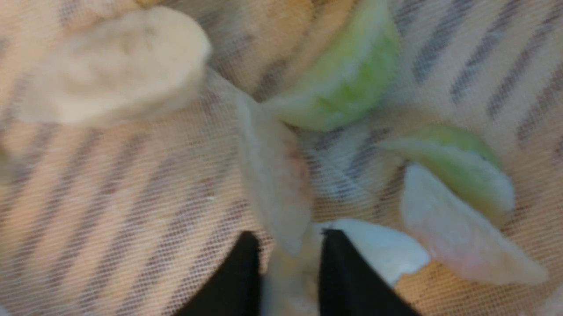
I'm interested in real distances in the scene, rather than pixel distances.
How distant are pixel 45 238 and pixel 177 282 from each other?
47 millimetres

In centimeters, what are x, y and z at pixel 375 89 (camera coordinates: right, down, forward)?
(2.6, -2.1, 11.2)

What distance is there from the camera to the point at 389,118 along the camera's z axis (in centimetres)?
12.9

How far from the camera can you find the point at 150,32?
11.2 cm

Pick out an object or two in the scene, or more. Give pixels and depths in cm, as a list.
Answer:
- whitish dumpling (272, 175): 11.7 cm
- liner (132, 198): 13.2 cm

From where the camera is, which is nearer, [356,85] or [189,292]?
[356,85]

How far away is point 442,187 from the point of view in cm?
11.7

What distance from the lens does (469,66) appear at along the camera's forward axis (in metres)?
0.127

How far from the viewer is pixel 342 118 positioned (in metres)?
0.117

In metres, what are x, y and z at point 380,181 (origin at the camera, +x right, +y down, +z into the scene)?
(0.032, 0.006, 0.130)

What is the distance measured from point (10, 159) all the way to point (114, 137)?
0.115ft

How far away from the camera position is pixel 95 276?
0.138 m

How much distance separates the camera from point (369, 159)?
0.425 ft

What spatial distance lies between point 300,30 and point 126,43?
5.3 centimetres

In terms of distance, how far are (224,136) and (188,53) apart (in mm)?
29

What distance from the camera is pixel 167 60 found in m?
0.112
